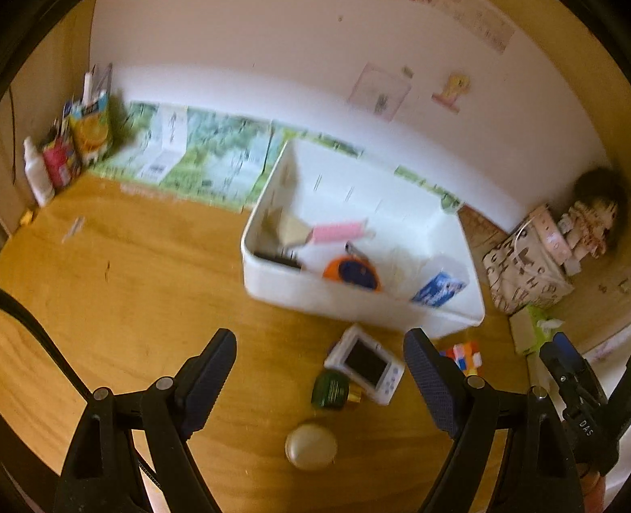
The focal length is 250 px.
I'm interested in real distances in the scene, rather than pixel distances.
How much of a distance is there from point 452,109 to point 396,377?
0.374m

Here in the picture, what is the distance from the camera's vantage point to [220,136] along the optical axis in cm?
36.1

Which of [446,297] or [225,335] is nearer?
[225,335]

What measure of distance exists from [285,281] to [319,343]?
9.4 centimetres

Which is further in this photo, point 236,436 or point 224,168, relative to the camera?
point 224,168

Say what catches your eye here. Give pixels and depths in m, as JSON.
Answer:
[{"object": "orange tape measure", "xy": [350, 272], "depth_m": 0.297}, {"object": "screen", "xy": [365, 367], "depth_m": 0.246}, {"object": "blue-and-white box", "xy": [437, 288], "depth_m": 0.302}, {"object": "pink bar", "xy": [339, 232], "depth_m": 0.355}, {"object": "round cream lid", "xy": [311, 446], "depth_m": 0.188}, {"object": "white bin", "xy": [349, 308], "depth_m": 0.262}]

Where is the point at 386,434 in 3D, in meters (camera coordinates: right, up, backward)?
(0.084, -0.208, -0.227)

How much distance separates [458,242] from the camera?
1.179ft

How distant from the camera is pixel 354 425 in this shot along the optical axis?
0.226 meters

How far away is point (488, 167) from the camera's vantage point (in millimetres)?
333

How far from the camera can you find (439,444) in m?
0.229

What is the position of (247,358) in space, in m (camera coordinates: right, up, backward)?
(-0.072, -0.107, -0.238)

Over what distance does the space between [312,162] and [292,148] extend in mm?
42

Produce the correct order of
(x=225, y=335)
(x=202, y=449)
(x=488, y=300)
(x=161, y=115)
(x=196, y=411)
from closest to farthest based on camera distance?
(x=196, y=411) < (x=225, y=335) < (x=202, y=449) < (x=161, y=115) < (x=488, y=300)

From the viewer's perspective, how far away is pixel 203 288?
266mm

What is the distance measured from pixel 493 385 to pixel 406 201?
37.3cm

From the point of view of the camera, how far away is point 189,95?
11.78 inches

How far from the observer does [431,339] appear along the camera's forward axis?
326mm
